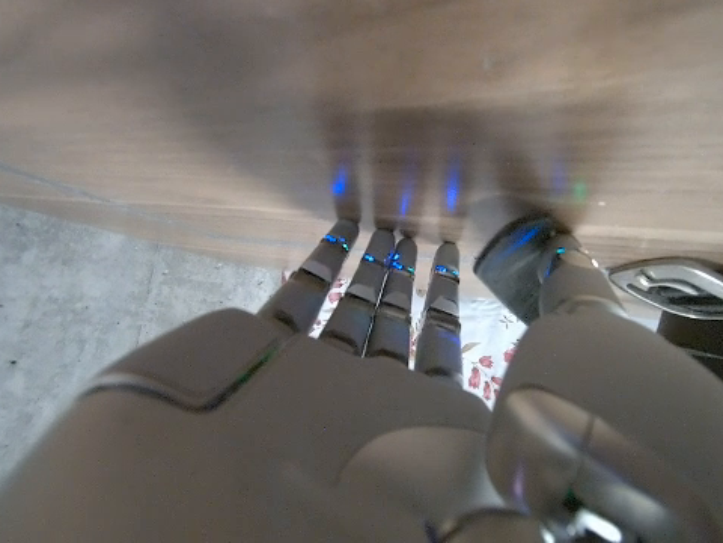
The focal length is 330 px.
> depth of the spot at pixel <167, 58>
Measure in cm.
8.6
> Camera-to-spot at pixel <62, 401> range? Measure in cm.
45.8
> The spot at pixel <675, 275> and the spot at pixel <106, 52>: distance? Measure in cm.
22.1
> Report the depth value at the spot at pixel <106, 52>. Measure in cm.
9.0
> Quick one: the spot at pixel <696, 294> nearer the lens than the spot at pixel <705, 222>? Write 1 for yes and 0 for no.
0
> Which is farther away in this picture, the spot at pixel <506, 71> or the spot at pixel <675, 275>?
spot at pixel <675, 275>
